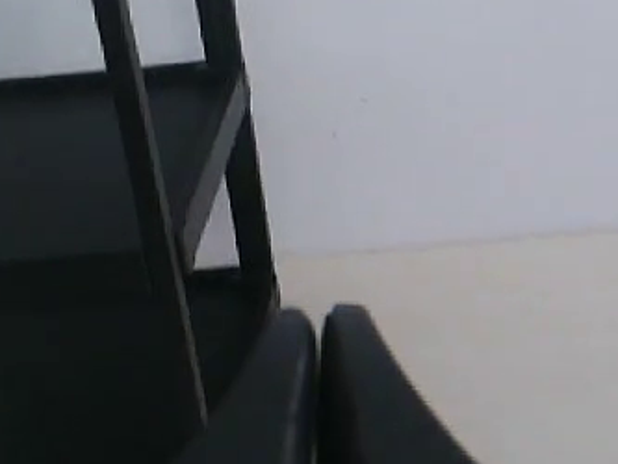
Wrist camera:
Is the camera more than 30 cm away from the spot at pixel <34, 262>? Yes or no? Yes
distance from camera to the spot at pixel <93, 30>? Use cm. Around 60.5 cm
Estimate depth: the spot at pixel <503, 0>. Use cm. Around 58.6 cm
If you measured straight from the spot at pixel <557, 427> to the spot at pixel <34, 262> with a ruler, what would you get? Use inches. Around 11.6 in
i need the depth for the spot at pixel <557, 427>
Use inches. Around 20.0 in
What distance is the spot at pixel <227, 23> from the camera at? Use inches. Around 21.4 in
